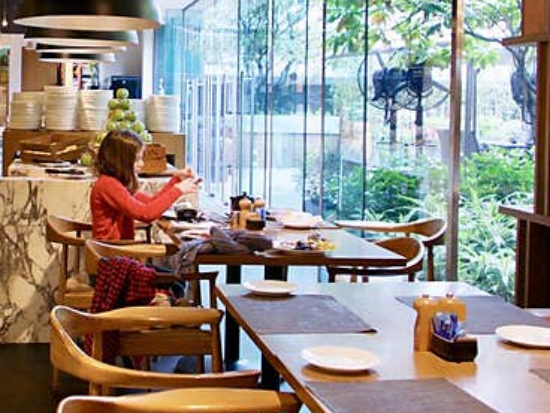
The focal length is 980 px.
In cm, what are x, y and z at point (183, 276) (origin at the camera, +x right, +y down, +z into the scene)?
(-41, 31, 433)

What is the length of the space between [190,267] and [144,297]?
1.25ft

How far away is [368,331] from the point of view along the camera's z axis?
297cm

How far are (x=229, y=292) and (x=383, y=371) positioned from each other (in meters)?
1.08

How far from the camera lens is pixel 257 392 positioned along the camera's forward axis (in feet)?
8.15

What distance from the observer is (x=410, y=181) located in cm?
765

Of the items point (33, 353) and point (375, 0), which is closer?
point (33, 353)

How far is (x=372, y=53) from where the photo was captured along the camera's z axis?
27.0 feet

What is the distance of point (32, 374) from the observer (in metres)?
5.38

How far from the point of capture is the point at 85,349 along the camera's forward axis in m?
4.57

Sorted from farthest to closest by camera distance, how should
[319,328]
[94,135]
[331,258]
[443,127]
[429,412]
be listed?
[94,135] → [443,127] → [331,258] → [319,328] → [429,412]

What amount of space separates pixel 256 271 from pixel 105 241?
9.74ft

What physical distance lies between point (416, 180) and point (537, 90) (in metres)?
2.23

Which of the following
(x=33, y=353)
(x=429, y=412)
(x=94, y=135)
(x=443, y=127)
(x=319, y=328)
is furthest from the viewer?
(x=94, y=135)

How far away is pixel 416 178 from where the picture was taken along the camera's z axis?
7.55 meters

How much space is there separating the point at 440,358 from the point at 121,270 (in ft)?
5.44

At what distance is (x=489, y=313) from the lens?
10.8ft

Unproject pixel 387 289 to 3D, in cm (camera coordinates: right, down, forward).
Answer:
(40, 30, 365)

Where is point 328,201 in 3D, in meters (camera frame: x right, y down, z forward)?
(0.50, -0.05, 9.69)

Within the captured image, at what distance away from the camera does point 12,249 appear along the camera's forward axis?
6066 millimetres

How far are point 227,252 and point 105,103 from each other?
5.01 meters

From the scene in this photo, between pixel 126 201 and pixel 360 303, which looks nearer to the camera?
pixel 360 303

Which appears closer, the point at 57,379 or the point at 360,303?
the point at 360,303
